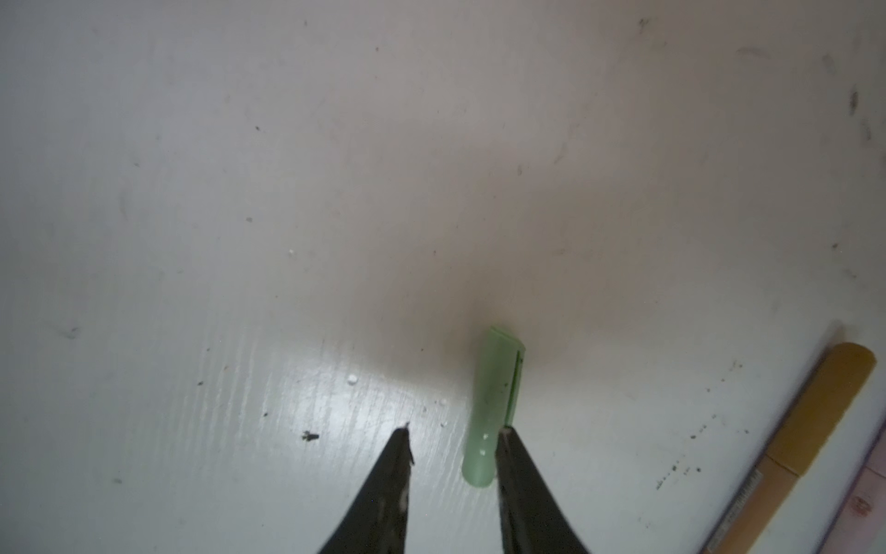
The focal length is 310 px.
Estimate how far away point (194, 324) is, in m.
0.110
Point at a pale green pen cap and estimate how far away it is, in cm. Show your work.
Pixel: (493, 388)
Endpoints: (479, 487), (505, 330)
Size in pixels = sqrt((505 - 479)^2 + (487 - 330)^2) = 159 px
Physical size: about 6.6 cm
Depth = focal length * physical size / size in pixels = 310 * 6.6 / 159 = 12.9 cm
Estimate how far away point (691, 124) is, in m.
0.125
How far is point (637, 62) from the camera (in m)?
0.119
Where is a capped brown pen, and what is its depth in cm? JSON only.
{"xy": [805, 422], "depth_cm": 13.9}
